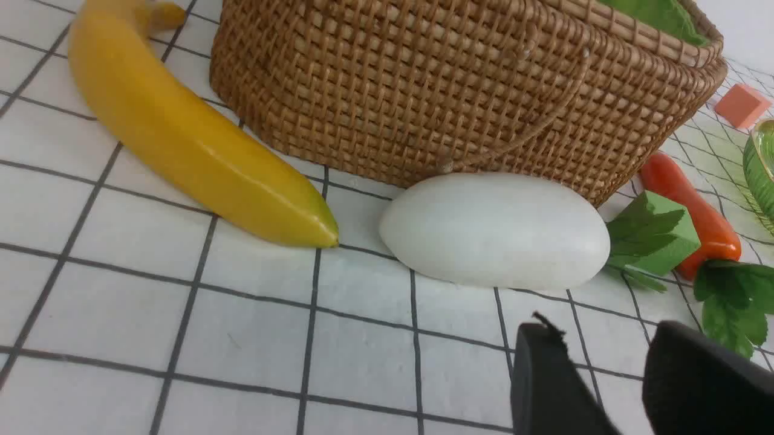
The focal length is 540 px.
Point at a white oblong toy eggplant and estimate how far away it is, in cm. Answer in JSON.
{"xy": [496, 229], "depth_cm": 26.3}
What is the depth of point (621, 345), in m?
0.31
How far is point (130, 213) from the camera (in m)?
0.24
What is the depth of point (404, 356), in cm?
24.4
